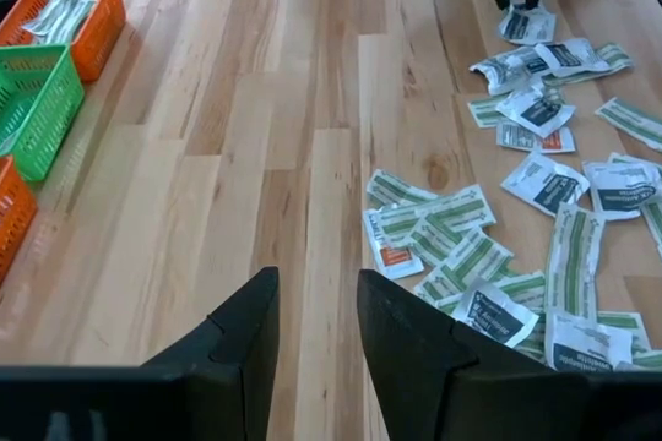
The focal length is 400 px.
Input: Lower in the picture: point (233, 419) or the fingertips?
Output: point (233, 419)
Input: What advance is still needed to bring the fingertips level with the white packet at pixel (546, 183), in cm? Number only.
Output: 21.5
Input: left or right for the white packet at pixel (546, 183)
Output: right
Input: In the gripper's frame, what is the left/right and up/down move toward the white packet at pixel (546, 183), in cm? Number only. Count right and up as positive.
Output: [19.8, -2.2]
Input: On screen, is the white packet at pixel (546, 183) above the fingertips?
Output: yes
